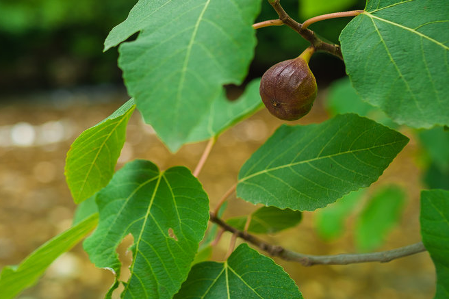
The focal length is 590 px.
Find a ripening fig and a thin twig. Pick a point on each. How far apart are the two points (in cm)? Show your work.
Ripening fig: at (289, 87), depth: about 32.1 cm
Thin twig: at (339, 256), depth: about 36.7 cm
Gap across the image: about 11.2 cm
Depth gap = 36.7 - 32.1 = 4.6 cm
Straight-line distance = sqrt(gap across the image^2 + depth gap^2) = sqrt(11.2^2 + 4.6^2) = 12.1 cm
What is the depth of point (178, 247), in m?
0.325
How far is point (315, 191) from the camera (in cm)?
33.0
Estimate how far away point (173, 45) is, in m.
0.251
